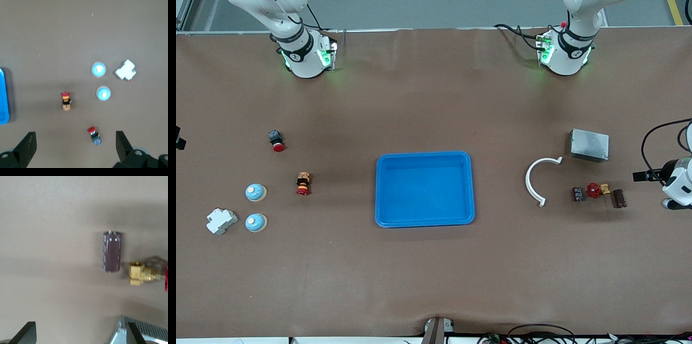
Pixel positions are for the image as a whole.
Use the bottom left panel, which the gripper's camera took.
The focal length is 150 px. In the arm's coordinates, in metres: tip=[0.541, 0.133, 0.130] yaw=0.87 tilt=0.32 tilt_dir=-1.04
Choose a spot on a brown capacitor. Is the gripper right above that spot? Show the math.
Brown capacitor: at (112, 251)
Going straight down, the gripper lands at: (93, 278)
Offset right in the picture ≈ 0.033 m
Offset up in the picture ≈ 0.059 m
Picture right, in the arm's axes = (cos(yaw), sin(yaw)) = (cos(0.87), sin(0.87)) = (0.645, 0.764)
Picture up, in the arm's axes = (-sin(yaw), cos(yaw)) = (-0.764, 0.645)
Move = offset right × picture right + offset up × picture up = 0.033 × (0.645, 0.764) + 0.059 × (-0.764, 0.645) = (-0.024, 0.063) m
New position = tip + move = (0.541, 0.133) + (-0.024, 0.063) = (0.517, 0.196) m
Length of the move = √((-0.024)² + 0.063²) = 0.067 m
Lined up (within 0.02 m)? 0.067 ≥ 0.02, so no
